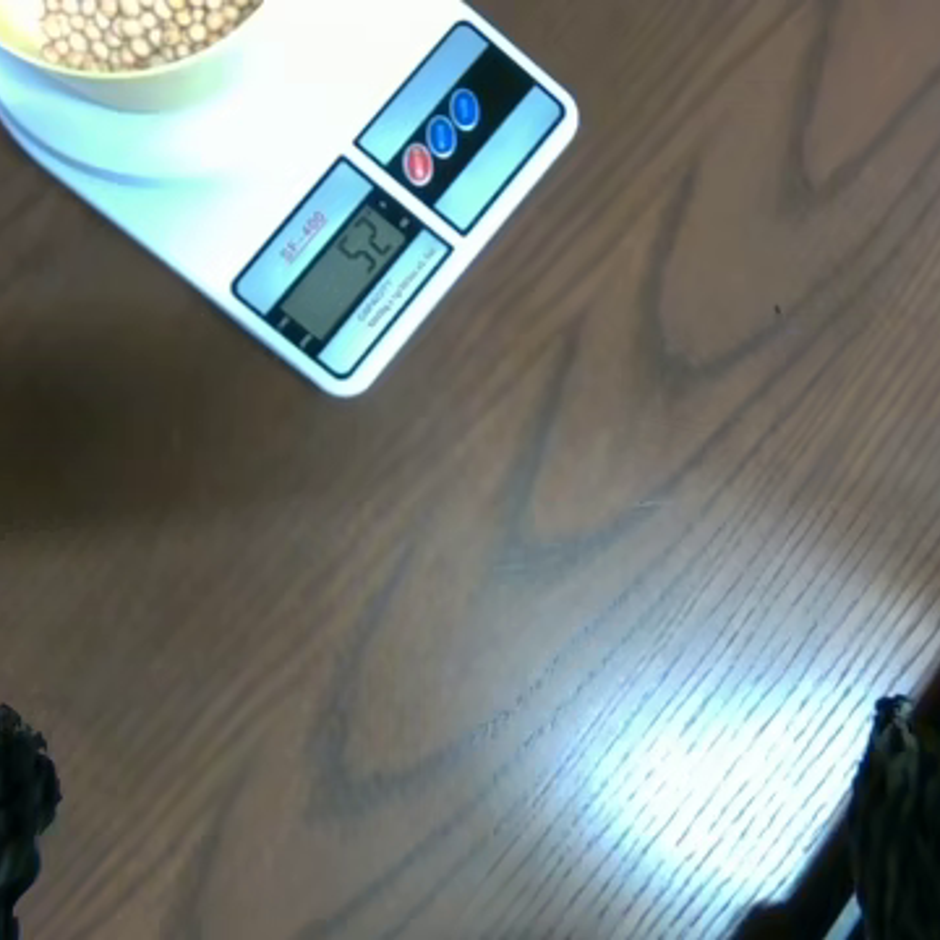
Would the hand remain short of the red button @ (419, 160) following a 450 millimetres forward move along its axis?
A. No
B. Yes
A

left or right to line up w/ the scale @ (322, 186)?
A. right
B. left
B

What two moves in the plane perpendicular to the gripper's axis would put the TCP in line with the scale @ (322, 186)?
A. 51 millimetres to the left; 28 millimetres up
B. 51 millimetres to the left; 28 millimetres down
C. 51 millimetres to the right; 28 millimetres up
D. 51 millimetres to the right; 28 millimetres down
A

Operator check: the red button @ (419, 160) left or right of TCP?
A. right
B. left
B

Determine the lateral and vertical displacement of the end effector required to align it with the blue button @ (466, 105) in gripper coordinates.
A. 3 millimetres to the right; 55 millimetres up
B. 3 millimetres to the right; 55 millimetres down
A

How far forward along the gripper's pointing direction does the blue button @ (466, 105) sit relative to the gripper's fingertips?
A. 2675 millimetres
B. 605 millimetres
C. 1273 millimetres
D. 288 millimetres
D

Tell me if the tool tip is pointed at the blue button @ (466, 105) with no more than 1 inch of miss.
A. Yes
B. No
B

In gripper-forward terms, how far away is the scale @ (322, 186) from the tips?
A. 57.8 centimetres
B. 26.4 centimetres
B

